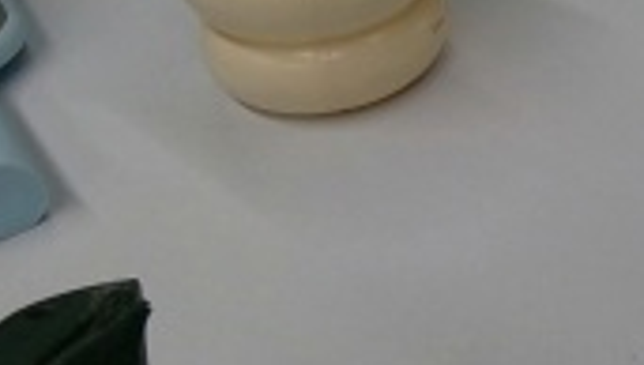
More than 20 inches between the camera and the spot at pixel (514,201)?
no
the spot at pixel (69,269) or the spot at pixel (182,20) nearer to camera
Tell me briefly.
I'd say the spot at pixel (69,269).
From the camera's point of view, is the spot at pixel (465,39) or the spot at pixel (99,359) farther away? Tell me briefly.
That's the spot at pixel (465,39).
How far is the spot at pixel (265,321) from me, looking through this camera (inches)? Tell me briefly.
Its depth is about 10.1 inches.
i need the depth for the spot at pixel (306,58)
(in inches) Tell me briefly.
12.3 inches or so.
